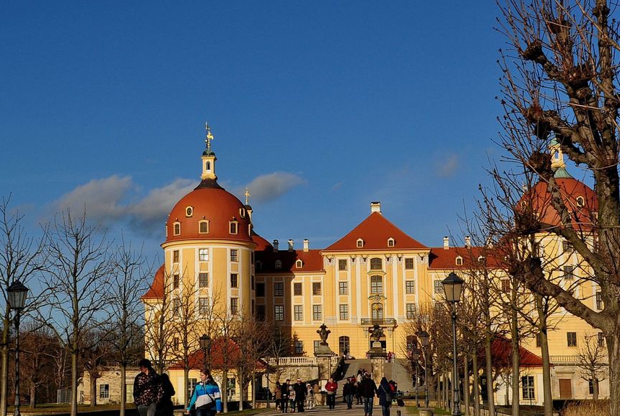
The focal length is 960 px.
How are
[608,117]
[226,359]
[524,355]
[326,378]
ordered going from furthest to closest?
[326,378], [524,355], [226,359], [608,117]

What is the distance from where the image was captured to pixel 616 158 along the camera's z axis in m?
14.3

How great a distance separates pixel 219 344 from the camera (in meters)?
58.0

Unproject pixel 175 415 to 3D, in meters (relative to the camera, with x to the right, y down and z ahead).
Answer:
(-5.02, 7.77, 35.91)

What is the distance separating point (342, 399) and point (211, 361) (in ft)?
59.7

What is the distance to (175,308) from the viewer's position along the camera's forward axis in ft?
164

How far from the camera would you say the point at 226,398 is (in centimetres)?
5273

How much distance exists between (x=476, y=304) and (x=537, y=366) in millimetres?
39922

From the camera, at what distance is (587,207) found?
1479 cm

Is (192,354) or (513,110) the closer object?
(513,110)

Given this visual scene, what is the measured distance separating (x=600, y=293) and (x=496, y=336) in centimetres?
1315

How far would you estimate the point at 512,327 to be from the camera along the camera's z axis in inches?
931

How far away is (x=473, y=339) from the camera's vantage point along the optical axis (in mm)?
31098

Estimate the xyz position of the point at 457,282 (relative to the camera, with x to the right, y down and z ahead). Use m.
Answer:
(3.26, 1.64, 21.36)

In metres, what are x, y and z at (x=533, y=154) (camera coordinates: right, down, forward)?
(3.55, -0.85, 15.34)

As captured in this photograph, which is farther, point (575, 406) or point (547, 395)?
point (575, 406)

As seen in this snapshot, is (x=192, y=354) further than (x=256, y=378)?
No

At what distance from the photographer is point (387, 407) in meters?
37.5

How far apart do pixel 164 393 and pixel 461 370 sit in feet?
103

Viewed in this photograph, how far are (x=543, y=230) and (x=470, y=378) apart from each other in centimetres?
4663

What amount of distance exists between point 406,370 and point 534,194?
2504 inches

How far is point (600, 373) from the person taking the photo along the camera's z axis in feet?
264

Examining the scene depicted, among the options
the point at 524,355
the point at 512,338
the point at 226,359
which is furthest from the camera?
the point at 524,355
